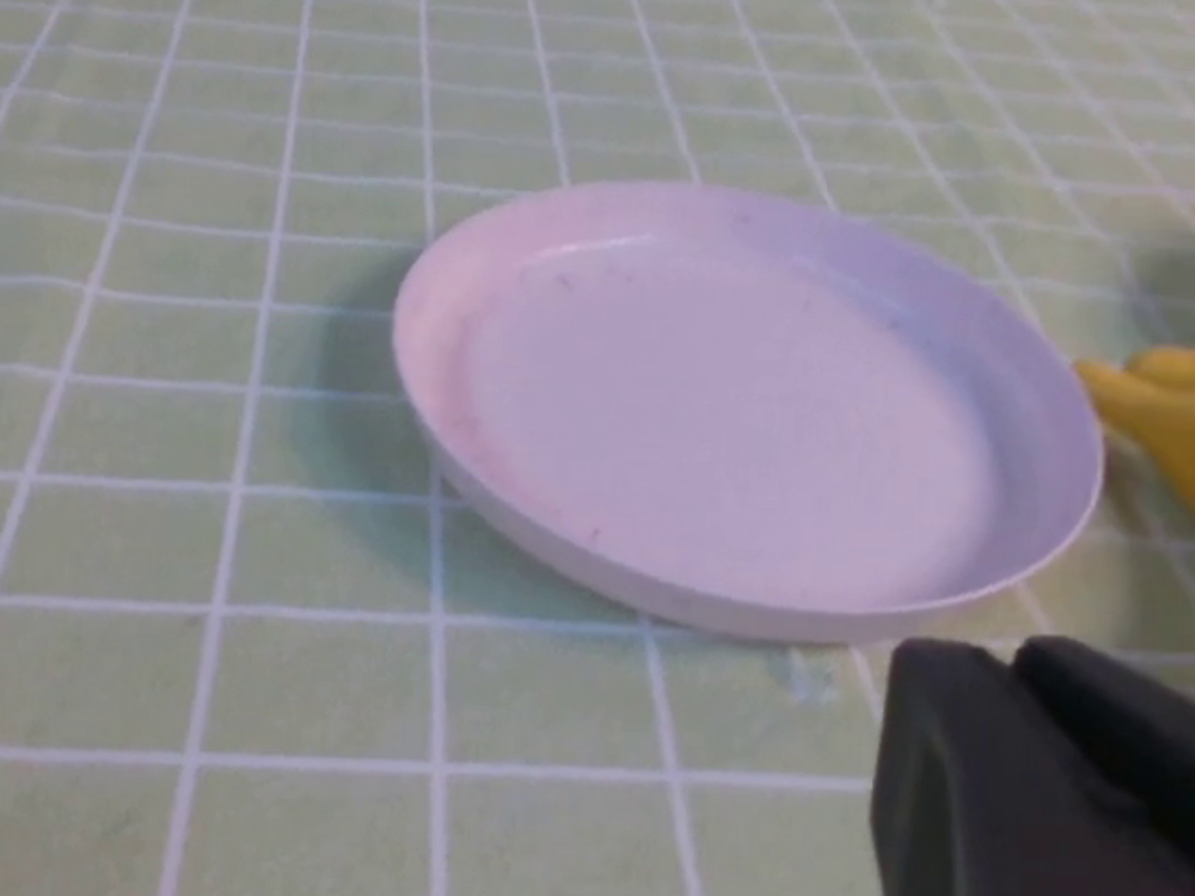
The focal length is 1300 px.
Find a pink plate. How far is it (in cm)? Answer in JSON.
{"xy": [503, 314], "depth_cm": 38.1}
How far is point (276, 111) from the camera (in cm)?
46.9
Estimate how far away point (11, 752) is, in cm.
25.0
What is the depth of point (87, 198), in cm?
40.9
